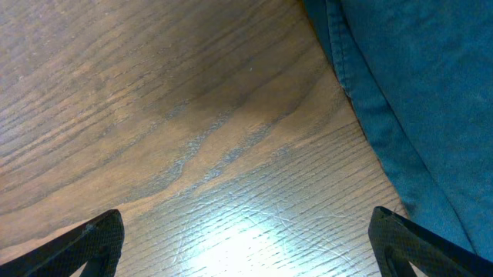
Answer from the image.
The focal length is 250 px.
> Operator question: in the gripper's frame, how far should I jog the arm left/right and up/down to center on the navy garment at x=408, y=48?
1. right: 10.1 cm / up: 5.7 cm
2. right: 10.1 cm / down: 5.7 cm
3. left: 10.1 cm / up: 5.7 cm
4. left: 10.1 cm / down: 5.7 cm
1.
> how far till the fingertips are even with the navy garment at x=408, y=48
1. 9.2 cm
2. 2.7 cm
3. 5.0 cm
1.
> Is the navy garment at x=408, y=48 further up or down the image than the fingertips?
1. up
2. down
1.
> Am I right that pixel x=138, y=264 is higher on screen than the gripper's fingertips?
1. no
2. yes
1.
